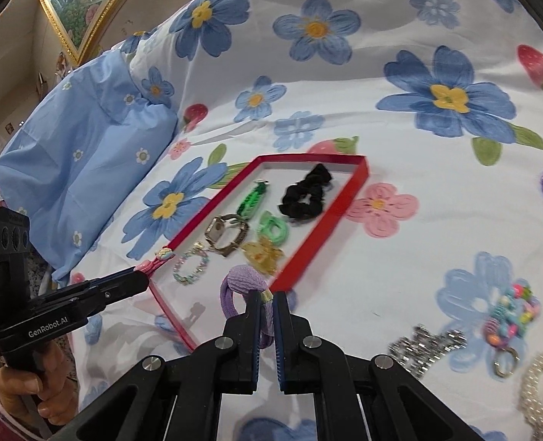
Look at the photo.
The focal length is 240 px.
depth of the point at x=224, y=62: 0.494 m
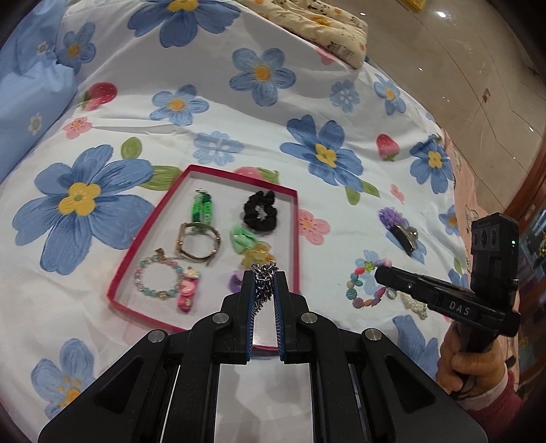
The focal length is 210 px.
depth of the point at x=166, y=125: 0.403 m
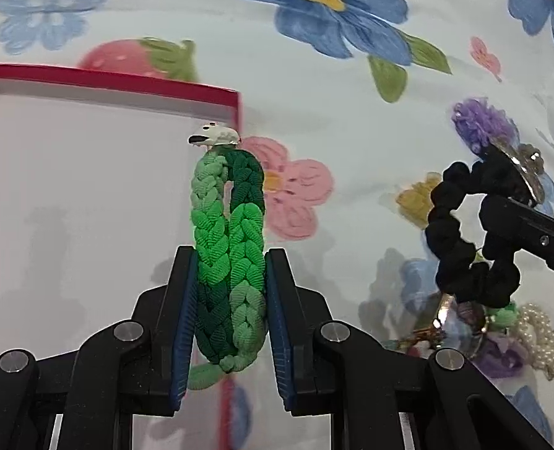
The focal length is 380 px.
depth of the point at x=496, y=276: 0.172 m
